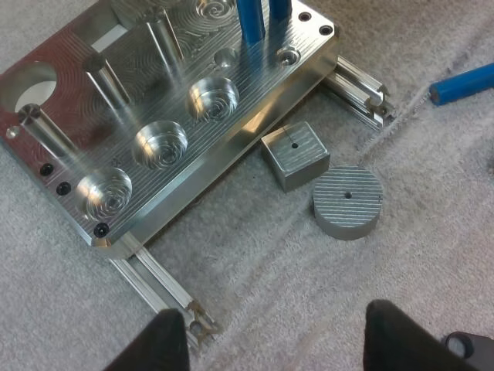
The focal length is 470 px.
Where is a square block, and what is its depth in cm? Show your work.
Pixel: (295, 157)
Edges: (281, 127), (311, 180)
Apparent span = sqrt((311 - 281)^2 + (180 - 127)^2) = 61 px
Real span: about 4.8 cm
Depth = focal length * real span / apparent span = 470 * 4.8 / 61 = 37.0 cm
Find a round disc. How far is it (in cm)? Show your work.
Pixel: (347, 201)
Edges: (347, 166), (347, 239)
Apparent span = 239 - 166 = 73 px
Real span: about 5.4 cm
Depth = focal length * real span / apparent span = 470 * 5.4 / 73 = 34.8 cm
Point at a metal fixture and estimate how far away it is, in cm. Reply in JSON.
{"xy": [262, 77], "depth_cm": 35.4}
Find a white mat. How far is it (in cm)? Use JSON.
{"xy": [432, 256], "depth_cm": 34.1}
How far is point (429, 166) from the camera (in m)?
0.370
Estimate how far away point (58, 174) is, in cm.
33.9
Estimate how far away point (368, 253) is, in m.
0.347
